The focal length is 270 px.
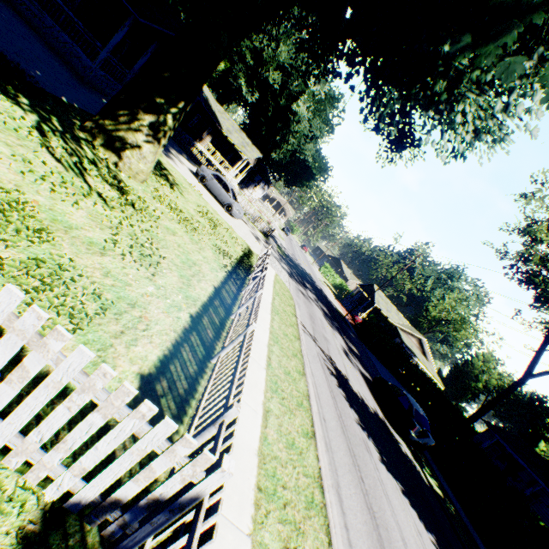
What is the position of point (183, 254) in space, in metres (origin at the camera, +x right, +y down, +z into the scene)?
(-3.01, -0.66, 9.05)

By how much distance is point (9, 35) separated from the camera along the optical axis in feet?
35.5

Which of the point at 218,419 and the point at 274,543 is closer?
the point at 218,419

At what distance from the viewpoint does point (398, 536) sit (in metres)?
7.11

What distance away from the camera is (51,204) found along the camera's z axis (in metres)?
5.57

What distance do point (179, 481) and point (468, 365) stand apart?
8721 centimetres

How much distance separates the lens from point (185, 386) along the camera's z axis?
493 centimetres

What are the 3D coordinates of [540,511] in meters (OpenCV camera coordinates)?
(25.23, 22.47, 26.00)

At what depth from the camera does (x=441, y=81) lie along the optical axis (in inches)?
333

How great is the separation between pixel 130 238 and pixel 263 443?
5687 mm

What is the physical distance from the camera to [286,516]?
4504 millimetres

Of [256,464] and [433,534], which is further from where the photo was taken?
[433,534]

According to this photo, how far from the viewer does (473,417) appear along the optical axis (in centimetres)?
2025

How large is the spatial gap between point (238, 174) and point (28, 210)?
47.7 metres

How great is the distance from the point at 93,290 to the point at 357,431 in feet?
32.4

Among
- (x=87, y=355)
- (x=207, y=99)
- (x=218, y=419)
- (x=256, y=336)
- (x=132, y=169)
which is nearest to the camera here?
(x=87, y=355)

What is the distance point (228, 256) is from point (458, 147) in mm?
9748

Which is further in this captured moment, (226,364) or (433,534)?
(433,534)

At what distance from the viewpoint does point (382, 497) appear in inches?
312

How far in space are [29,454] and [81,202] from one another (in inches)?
226

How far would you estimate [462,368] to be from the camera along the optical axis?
69.7 metres

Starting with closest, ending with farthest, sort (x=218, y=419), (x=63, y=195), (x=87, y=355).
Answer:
(x=87, y=355), (x=218, y=419), (x=63, y=195)

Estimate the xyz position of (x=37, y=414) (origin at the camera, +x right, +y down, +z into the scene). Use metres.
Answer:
(-2.51, 1.48, 2.90)
